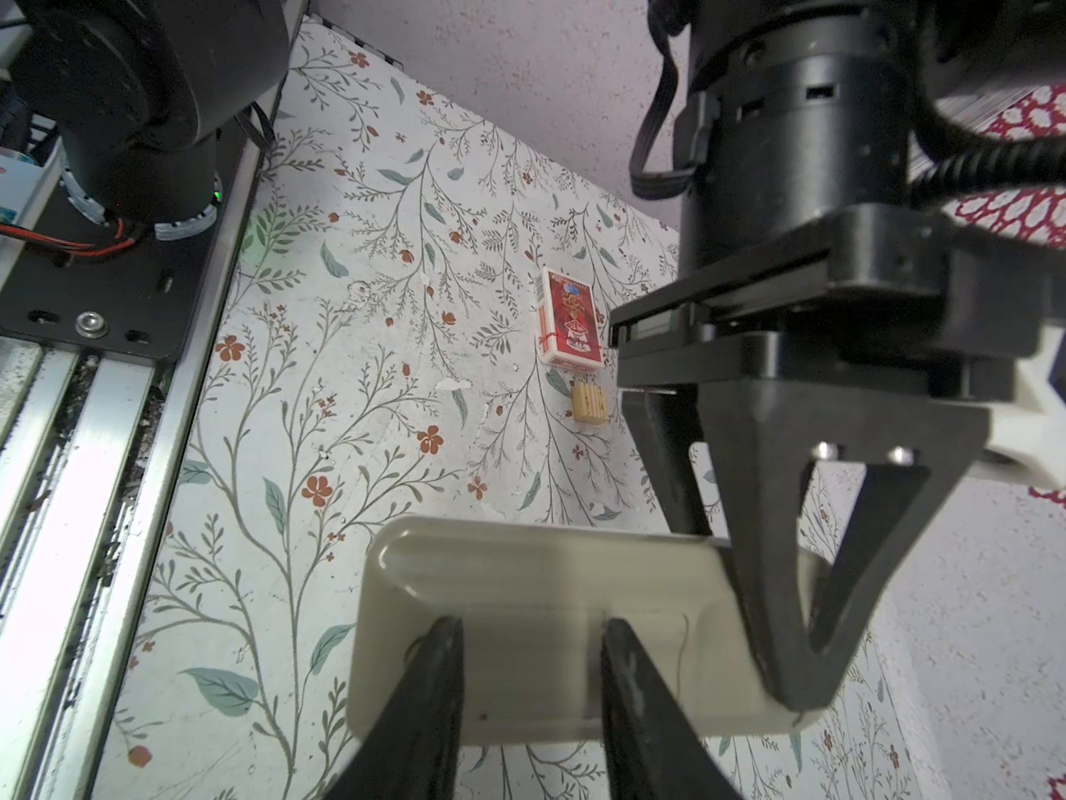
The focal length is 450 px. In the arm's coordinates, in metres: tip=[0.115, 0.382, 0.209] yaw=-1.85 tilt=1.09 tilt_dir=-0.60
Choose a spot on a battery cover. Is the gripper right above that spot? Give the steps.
Battery cover: pixel (534, 654)
Spot straight below the gripper: (525, 644)
Offset right in the image ~ 0.002 m
Offset up in the image ~ -0.001 m
Image right, in the arm's axes = (cos(yaw), sin(yaw)) = (cos(-1.85), sin(-1.85)) = (-0.276, -0.961)
Image up, in the arm's axes = (-sin(yaw), cos(yaw)) = (0.961, -0.276)
Move = offset right * image right + offset up * image up = 0.002 * (-0.276, -0.961) + (-0.001) * (0.961, -0.276) = (-0.002, -0.002) m
Goal = tip + move = (0.115, 0.382) + (-0.002, -0.002) = (0.113, 0.380) m
Distance to move = sqrt((-0.002)**2 + (-0.002)**2) = 0.003 m
Lined up (within 0.02 m)? 0.003 < 0.02, so yes
